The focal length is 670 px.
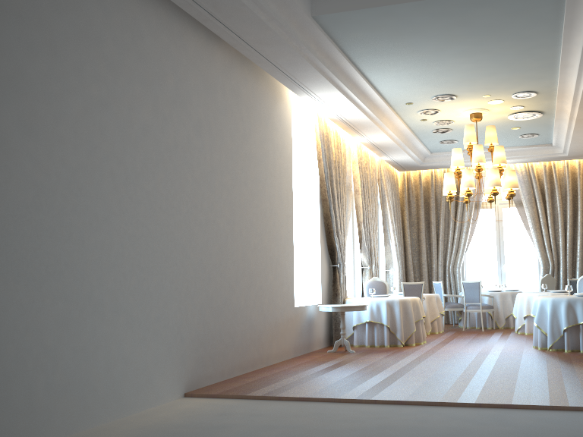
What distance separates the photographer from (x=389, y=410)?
6242 millimetres

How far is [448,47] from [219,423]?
5.92 meters

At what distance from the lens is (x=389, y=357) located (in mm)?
10095

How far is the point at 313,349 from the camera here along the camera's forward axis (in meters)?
11.3

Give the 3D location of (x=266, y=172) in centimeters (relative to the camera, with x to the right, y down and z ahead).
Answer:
(-36, -66, 972)

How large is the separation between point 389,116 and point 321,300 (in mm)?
3750

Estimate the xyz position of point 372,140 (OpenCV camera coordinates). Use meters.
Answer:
(1.69, -1.63, 13.97)

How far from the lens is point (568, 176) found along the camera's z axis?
1651cm

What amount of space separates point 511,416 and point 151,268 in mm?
3650

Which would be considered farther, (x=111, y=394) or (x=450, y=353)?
(x=450, y=353)

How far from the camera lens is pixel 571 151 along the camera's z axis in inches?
605

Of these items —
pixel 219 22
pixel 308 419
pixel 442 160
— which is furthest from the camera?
pixel 442 160

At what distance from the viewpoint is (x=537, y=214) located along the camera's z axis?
54.7 ft

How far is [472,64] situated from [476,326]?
7.52 meters

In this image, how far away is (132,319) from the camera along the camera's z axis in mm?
6454

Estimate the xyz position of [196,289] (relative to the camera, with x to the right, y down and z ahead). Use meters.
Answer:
(-1.06, 0.79, 7.64)

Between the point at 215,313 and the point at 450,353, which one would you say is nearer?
the point at 215,313

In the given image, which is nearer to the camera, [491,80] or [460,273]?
[491,80]

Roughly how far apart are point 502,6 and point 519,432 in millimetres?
4905

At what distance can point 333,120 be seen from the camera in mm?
12151

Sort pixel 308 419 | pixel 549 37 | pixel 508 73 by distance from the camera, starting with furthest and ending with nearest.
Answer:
pixel 508 73, pixel 549 37, pixel 308 419

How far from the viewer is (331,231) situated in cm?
1216

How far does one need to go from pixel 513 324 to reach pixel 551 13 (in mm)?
9058
